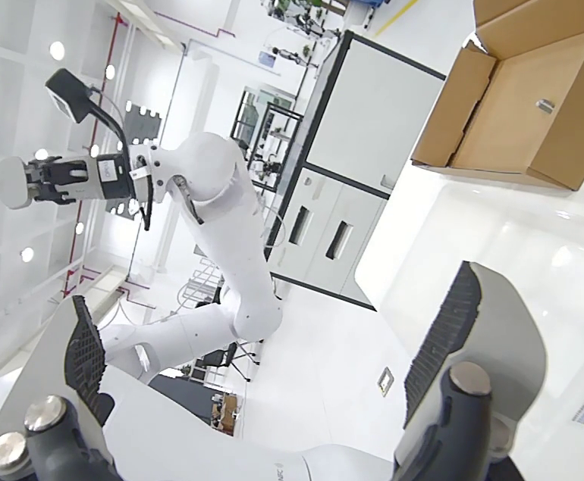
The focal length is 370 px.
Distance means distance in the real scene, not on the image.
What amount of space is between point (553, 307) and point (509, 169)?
0.229 meters

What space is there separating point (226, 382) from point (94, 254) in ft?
11.177

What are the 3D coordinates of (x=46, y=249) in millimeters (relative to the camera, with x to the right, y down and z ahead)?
(-3670, 142, 5212)

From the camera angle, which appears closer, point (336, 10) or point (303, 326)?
point (303, 326)

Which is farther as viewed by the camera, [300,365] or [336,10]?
[336,10]

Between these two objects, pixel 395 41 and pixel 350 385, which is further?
pixel 395 41

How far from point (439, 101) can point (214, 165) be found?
442 mm

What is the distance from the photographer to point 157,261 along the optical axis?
5980mm

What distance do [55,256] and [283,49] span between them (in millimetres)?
4597

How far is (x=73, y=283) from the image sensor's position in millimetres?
6011

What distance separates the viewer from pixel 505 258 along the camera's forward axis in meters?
0.462

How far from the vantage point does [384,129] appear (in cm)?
111.1

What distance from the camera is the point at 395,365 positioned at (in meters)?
1.931

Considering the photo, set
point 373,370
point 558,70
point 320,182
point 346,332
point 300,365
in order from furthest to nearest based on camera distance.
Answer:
point 300,365 → point 346,332 → point 373,370 → point 320,182 → point 558,70

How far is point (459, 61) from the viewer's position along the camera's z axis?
663 mm

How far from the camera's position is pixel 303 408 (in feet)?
9.391

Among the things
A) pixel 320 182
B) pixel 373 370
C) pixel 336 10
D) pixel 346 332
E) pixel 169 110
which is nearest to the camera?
pixel 320 182

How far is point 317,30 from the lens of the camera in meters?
4.956

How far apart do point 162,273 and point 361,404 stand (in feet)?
15.471

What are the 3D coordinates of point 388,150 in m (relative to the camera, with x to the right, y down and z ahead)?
(0.280, -0.266, 1.126)

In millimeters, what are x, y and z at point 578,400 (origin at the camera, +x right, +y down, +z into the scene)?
(193, 107, 231)

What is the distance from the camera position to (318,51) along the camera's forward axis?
527.2cm

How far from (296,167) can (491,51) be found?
552mm
